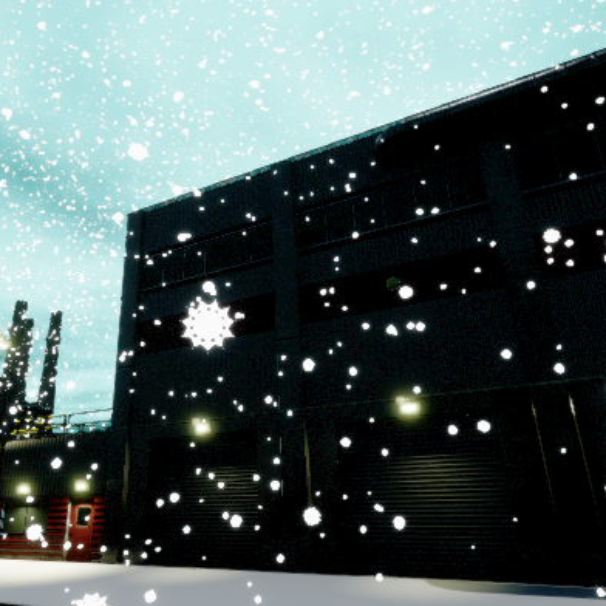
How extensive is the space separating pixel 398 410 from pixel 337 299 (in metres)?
4.37

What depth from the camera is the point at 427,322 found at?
16050mm

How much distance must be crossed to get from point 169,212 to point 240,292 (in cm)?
613

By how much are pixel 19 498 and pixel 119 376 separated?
24.7 feet

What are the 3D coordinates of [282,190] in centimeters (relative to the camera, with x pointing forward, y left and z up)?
(1982, 88, 457)

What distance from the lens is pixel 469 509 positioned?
14.5 metres

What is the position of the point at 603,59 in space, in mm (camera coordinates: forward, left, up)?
(14278, -8759, 7137)

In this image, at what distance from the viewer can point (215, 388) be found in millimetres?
19078

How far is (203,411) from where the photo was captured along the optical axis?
1907 centimetres

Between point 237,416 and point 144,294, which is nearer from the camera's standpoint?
point 237,416

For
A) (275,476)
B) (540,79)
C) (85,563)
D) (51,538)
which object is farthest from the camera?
(51,538)

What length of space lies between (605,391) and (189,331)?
14572 millimetres

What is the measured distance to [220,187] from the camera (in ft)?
71.2

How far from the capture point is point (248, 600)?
41.8ft

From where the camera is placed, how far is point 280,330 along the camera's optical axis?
18.2 meters

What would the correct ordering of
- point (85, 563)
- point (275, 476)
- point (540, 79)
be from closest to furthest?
point (540, 79), point (275, 476), point (85, 563)

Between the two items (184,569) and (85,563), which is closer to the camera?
(184,569)

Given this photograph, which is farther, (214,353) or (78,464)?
(78,464)

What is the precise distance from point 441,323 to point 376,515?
626 cm

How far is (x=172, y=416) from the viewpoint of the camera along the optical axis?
19.7 meters

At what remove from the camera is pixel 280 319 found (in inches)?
721

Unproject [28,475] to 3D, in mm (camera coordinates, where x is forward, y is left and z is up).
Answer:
(22423, 12377, -7701)

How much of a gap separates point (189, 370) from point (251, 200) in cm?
747
